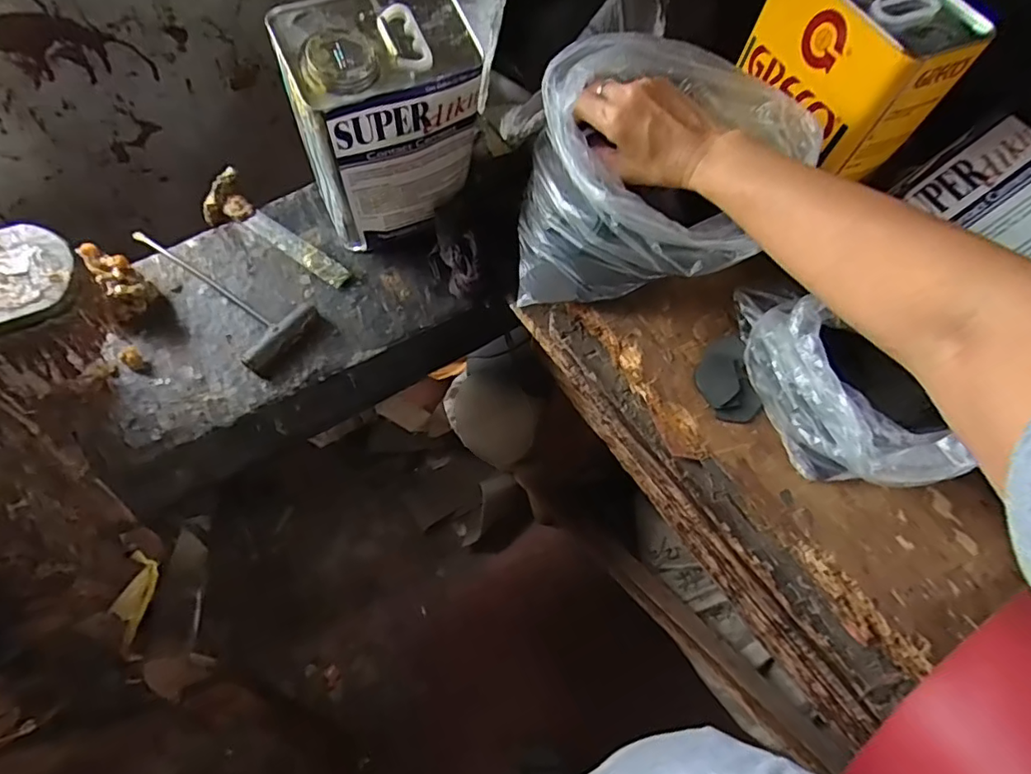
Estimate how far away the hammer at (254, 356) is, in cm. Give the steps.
Edges: (132, 237), (319, 316)
True size across the view ≈ 22.4 cm
Apparent size = √((319 − 132)² + (316 − 237)²) = 203 px
Focal length ≈ 560 px
Distance from the camera = focal length × true size / apparent size = 560 × 22.4 / 203 = 61.8 cm
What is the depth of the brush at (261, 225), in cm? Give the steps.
Edges: (216, 176), (341, 287)
True size across the view ≈ 19.2 cm
Apparent size = √((341 − 216)² + (287 − 176)²) = 167 px
Distance from the camera = focal length × true size / apparent size = 560 × 19.2 / 167 = 64.4 cm
